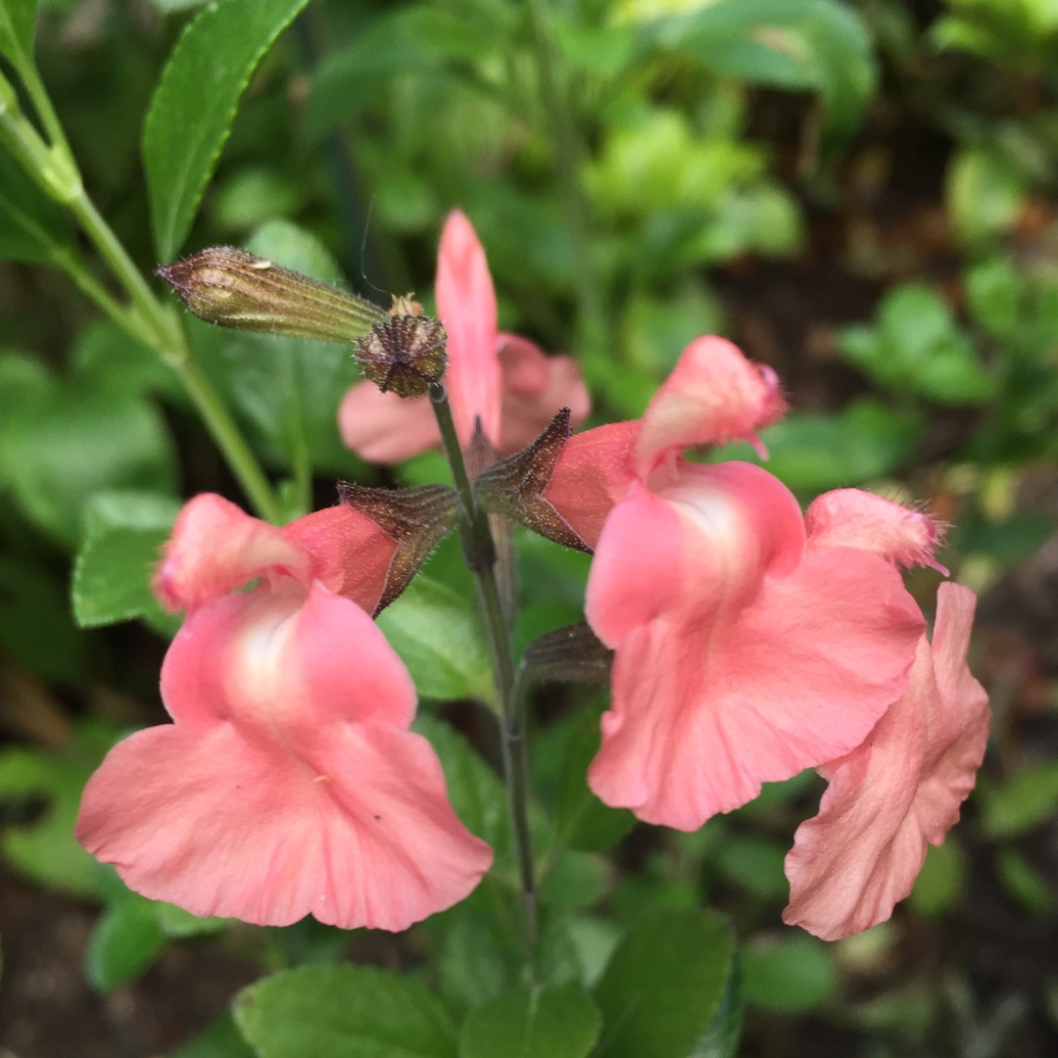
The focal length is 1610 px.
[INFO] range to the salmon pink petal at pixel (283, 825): 75 mm
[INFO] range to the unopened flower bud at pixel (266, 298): 82 mm
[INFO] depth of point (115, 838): 76 mm
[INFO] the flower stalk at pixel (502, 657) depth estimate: 88 mm
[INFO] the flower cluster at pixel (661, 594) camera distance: 73 mm
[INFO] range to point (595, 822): 101 mm
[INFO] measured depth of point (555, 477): 81 mm
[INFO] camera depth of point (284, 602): 78 mm
